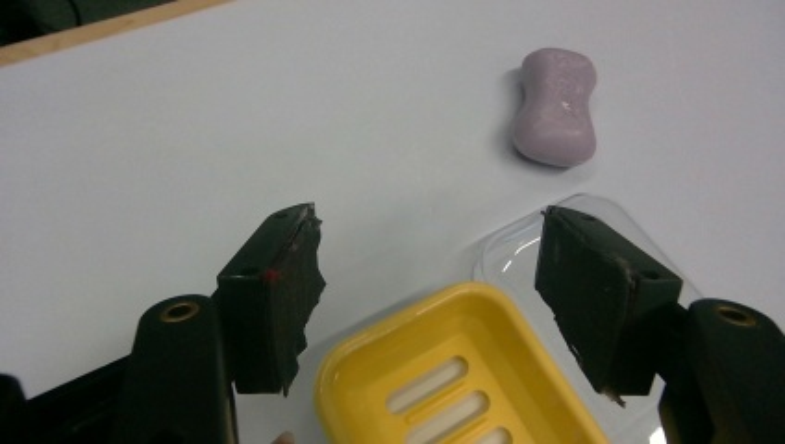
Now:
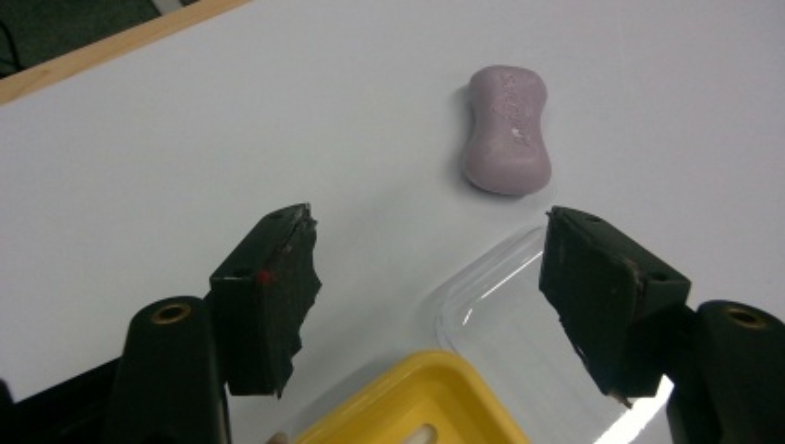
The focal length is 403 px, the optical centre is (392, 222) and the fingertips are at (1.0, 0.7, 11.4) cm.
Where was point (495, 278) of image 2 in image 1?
[527, 237]
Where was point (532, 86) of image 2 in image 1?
[583, 68]
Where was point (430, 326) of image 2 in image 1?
[468, 270]
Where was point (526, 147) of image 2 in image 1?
[575, 119]
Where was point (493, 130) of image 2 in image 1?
[544, 102]
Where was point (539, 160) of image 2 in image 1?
[586, 133]
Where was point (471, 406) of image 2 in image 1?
[503, 338]
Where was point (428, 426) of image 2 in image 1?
[459, 358]
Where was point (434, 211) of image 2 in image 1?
[479, 174]
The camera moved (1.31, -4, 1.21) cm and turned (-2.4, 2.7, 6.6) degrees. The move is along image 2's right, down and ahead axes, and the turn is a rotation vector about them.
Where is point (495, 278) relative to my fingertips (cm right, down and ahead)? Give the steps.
In image 1: (527, 237)
Lens distortion: small
With the camera's turn undone = (527, 237) rotated by (2.4, -2.7, -6.6) degrees = (506, 206)
Parallax in y = 206 - 278 = -72 px
Pixels from centre = 206 - 222 = -16 px
Depth = (focal length * move down - pixels from centre * move ahead) / parallax = (403 * (-4) - (-16) * 1.21) / (-72) = (-1612 - (-19.36)) / (-72) = -1592.64 / (-72) = 22.1 cm
Right of the camera = (x - centre x) * depth / focal length = (495 - 392) * 22.1 / 403 = 5.6 cm
Down from the camera = (y - centre y) * depth / focal length = (278 - 222) * 22.1 / 403 = 3.1 cm
From the fingertips = (right, down, depth) - fingertips = (5.6, 3.1, 22.1) - (1.0, 0.7, 11.4) = (4.6, 2.4, 10.7) cm
If I closed now, would that point be between the fingertips? no
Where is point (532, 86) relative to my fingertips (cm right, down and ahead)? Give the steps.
In image 1: (583, 68)
Lens distortion: small
With the camera's turn undone = (583, 68) rotated by (2.4, -2.7, -6.6) degrees = (544, 32)
Parallax in y = 32 - 86 = -54 px
Pixels from centre = 32 - 222 = -190 px
Depth = (focal length * move down - pixels from centre * move ahead) / parallax = (403 * (-4) - (-190) * 1.21) / (-54) = (-1612 - (-229.9)) / (-54) = -1382.1 / (-54) = 25.6 cm
Right of the camera = (x - centre x) * depth / focal length = (532 - 392) * 25.6 / 403 = 8.9 cm
Down from the camera = (y - centre y) * depth / focal length = (86 - 222) * 25.6 / 403 = -8.6 cm
From the fingertips = (right, down, depth) - fingertips = (8.9, -8.6, 25.6) - (1.0, 0.7, 11.4) = (7.9, -9.3, 14.2) cm
If I closed now, would that point be between the fingertips? no
